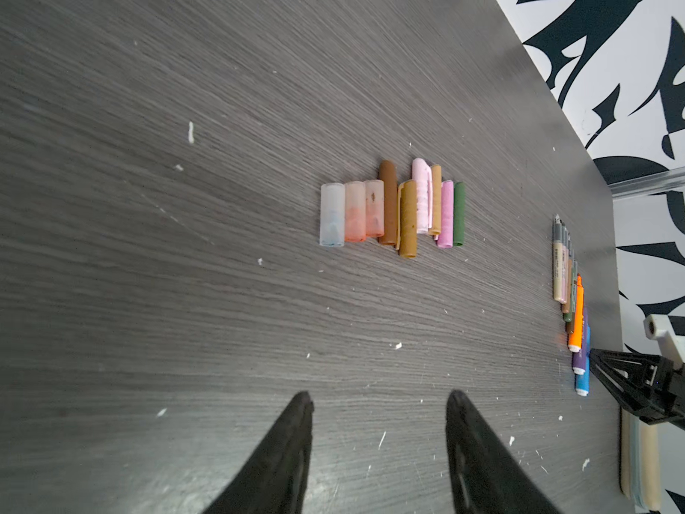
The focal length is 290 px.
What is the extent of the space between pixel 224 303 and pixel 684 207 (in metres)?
0.99

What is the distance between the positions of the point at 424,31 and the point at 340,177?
0.618 ft

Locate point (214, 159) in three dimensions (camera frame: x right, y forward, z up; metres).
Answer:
(-0.065, 0.156, 0.048)

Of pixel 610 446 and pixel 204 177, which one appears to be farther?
pixel 610 446

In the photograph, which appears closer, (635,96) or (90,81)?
(90,81)

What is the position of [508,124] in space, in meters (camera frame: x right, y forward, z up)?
(0.222, 0.352, 0.166)

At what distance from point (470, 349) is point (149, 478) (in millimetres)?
238

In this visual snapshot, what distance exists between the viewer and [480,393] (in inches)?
10.39

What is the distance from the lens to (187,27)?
0.505ft

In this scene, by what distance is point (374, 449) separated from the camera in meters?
0.19

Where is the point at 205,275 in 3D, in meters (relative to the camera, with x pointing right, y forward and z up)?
(-0.065, 0.150, -0.008)

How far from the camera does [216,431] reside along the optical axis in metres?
0.15

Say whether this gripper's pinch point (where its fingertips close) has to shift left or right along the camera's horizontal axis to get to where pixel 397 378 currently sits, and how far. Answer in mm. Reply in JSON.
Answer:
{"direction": "right", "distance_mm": 30}

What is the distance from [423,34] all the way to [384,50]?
0.07 meters

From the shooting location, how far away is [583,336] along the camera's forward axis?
399mm

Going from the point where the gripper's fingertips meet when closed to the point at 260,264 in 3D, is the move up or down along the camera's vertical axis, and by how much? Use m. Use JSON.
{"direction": "up", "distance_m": 0.044}

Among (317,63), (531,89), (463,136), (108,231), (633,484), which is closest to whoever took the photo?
(108,231)

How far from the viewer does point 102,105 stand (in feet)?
0.44

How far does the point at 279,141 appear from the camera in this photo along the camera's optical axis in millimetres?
176

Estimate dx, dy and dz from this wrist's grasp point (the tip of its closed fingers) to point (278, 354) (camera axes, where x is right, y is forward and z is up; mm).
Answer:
(-45, 70, -3)

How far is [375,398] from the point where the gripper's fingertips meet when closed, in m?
0.11

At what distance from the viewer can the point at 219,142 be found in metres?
0.16

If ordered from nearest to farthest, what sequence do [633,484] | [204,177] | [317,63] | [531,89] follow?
[204,177]
[317,63]
[531,89]
[633,484]

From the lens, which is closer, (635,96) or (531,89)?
(531,89)

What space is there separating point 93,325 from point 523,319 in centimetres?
37.9

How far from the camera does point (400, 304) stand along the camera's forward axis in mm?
218

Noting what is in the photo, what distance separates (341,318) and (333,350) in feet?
0.06
